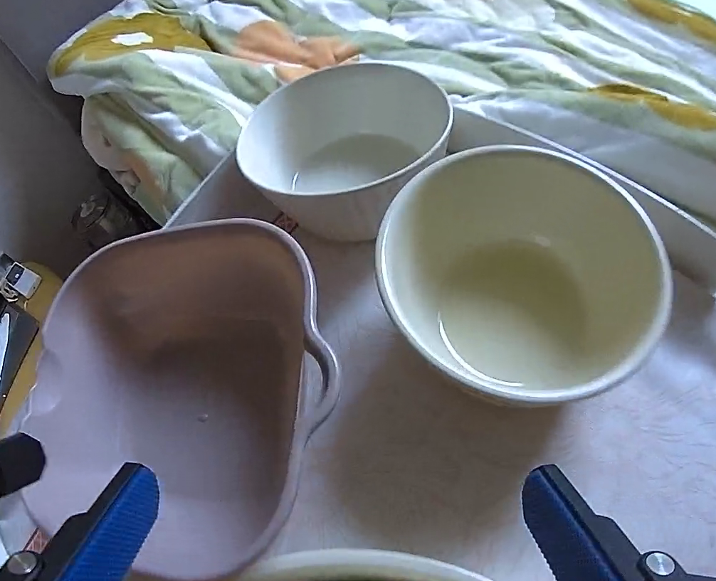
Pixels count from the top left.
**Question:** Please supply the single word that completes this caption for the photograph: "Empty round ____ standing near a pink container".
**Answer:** Bowls

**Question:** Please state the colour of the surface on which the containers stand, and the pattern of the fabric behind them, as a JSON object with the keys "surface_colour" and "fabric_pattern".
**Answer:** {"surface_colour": "white", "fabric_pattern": "floral"}

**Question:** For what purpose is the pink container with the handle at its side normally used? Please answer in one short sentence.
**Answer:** It is normally used for holding water or items, for example during washing.

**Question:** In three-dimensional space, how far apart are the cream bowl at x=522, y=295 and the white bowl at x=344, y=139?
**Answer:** 13.6 cm

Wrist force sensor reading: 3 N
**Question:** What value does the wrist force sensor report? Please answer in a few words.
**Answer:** 3 N

